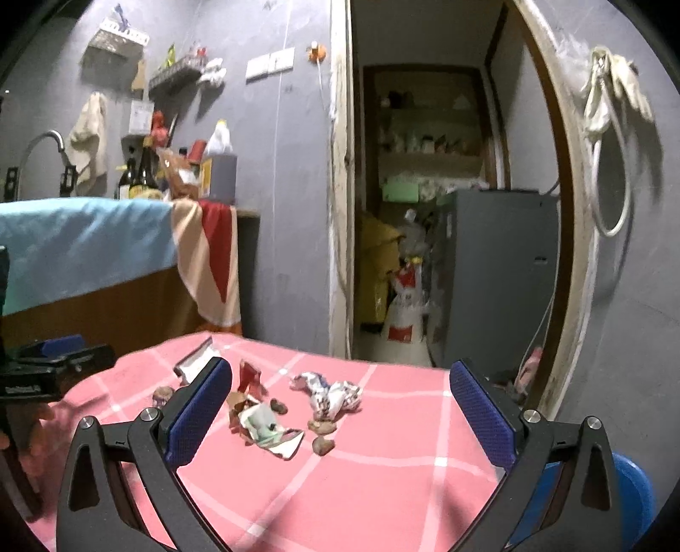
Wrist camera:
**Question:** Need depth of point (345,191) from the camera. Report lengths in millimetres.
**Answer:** Somewhere near 638 millimetres.

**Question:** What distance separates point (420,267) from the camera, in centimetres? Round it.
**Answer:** Estimated at 154 centimetres.

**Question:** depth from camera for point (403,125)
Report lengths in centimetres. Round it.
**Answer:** 166 centimetres, roughly.

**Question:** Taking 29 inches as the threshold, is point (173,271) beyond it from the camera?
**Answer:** No

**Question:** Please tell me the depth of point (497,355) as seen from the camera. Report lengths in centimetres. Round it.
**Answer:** Maybe 93 centimetres.

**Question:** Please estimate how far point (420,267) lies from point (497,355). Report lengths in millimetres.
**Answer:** About 752 millimetres apart.

